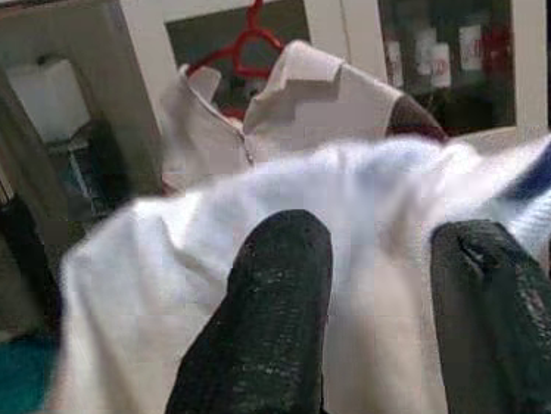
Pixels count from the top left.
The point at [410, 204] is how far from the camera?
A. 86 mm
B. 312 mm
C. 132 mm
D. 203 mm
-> C.
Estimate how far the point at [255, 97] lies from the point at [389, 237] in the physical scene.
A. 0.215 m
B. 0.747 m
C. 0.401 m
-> C.
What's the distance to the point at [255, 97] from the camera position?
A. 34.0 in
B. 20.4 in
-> B.
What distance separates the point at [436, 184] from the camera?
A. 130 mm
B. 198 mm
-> A.
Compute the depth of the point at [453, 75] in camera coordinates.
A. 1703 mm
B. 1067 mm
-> B.
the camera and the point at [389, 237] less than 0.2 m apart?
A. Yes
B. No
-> A.
